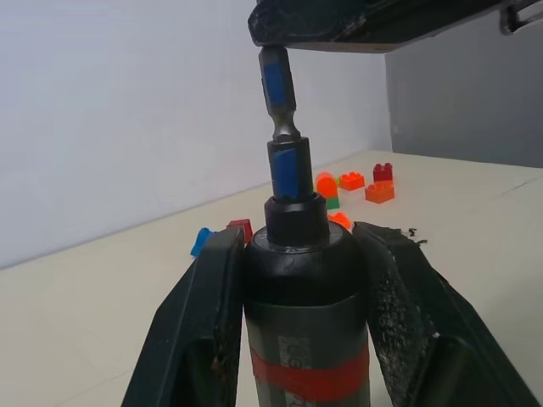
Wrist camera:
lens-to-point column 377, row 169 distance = 59.8 cm.
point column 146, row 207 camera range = 66.2 cm.
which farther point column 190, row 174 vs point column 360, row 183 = Point column 190, row 174.
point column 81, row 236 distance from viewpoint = 62.0 cm.
